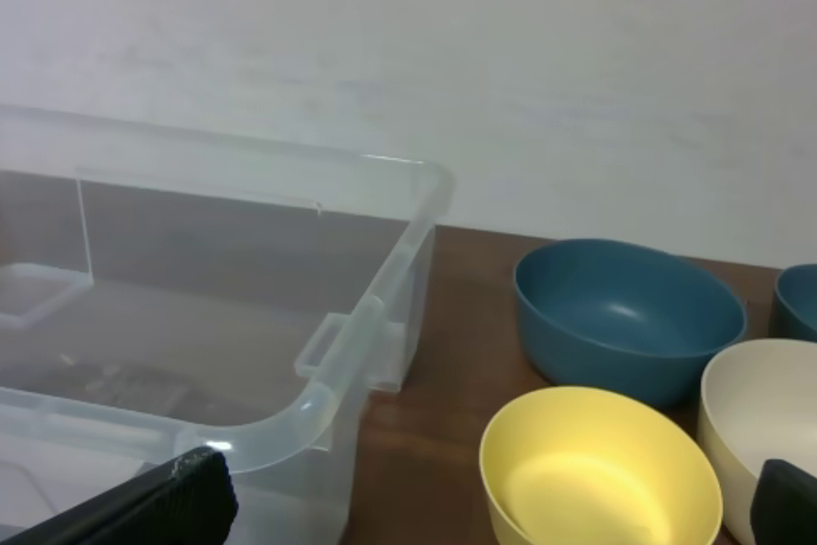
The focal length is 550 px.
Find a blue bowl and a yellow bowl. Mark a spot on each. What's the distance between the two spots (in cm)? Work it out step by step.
Blue bowl: pixel (629, 317), depth: about 47.5 cm
Yellow bowl: pixel (599, 478), depth: about 31.5 cm
Gap in the image plane: about 10.7 cm
Depth gap = 47.5 - 31.5 = 16.0 cm
Total distance = sqrt(gap in the image plane^2 + depth gap^2) = sqrt(10.7^2 + 16.0^2) = 19.2 cm
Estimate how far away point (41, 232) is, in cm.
43.8
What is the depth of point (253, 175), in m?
0.389
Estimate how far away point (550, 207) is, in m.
0.605
